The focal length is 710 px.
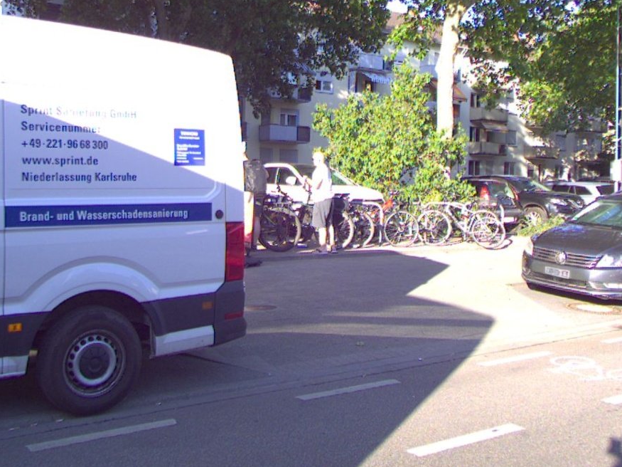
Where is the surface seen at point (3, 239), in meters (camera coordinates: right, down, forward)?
(-1.91, 0.04, 4.27)

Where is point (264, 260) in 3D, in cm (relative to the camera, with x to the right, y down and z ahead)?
(-75, 40, 1109)

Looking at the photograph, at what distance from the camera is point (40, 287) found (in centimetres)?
444

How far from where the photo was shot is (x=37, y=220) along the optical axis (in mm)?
4361

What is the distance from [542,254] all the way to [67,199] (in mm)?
7059

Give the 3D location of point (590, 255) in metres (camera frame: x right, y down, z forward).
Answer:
(3.62, 0.27, 9.54)

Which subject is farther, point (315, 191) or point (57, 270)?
point (315, 191)

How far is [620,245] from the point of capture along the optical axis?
9.33 metres

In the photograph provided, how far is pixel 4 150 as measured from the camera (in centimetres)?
425

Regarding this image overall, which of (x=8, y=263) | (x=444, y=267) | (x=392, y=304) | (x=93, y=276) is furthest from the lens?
(x=444, y=267)

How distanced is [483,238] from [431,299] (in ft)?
21.9

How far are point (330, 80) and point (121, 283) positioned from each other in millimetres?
47598

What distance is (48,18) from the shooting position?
443 centimetres

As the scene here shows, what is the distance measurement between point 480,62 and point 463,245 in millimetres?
15720

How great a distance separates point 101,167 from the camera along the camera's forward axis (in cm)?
466

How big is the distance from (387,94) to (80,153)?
44.9 feet

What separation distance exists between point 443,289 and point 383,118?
8.29 meters

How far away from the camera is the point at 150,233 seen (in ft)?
16.0

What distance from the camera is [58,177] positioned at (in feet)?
14.7

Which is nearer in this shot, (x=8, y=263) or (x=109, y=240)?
(x=8, y=263)

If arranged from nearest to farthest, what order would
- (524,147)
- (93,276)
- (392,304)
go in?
(93,276)
(392,304)
(524,147)

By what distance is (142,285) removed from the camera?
4.84 metres

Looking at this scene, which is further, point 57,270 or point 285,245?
point 285,245
